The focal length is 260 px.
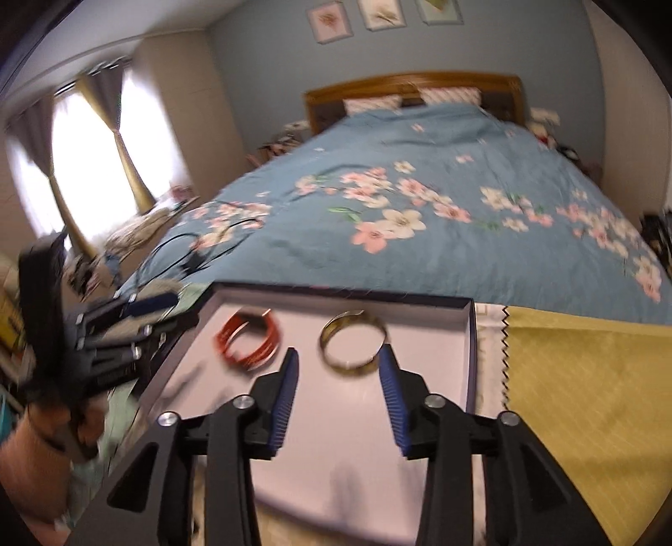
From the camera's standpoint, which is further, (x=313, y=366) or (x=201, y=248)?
(x=201, y=248)

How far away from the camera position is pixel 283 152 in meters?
2.175

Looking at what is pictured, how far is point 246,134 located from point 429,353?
3013 millimetres

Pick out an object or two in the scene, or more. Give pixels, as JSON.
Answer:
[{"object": "curtained window", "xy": [90, 168]}]

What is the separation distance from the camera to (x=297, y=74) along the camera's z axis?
1.717 metres

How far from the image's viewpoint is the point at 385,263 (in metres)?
0.408

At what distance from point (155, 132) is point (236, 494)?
2.882 m

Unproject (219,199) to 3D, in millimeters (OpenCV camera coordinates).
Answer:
(-553, -428, 1068)

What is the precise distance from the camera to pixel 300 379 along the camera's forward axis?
21.1 centimetres

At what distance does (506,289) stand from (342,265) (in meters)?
0.268

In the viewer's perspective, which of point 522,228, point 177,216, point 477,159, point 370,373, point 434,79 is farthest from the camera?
point 177,216

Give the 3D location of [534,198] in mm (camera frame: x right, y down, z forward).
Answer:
(548, -257, 528)

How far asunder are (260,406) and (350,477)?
0.377 ft

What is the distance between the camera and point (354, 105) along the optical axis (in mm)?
1635

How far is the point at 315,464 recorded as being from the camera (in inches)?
6.07

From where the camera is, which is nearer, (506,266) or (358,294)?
(358,294)

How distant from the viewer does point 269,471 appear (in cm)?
15.4

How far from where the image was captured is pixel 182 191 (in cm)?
205.8
